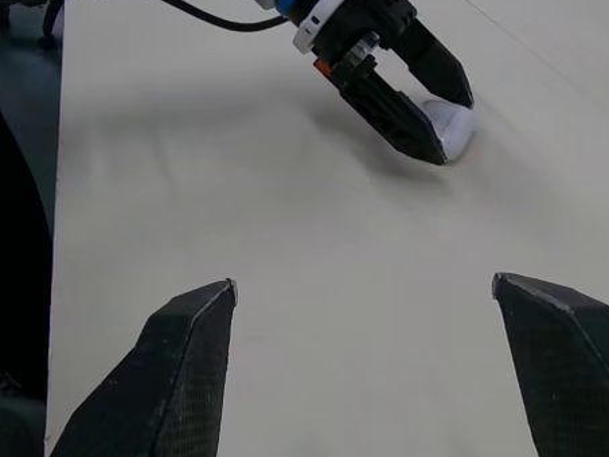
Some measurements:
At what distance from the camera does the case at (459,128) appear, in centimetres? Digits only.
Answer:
34.3
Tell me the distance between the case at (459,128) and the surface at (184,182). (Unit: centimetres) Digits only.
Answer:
18.2
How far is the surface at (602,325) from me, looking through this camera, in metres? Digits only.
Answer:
0.069
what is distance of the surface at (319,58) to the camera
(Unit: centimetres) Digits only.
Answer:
32.0
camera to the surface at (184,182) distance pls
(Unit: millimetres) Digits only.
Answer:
341
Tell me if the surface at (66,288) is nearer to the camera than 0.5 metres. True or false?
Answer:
True
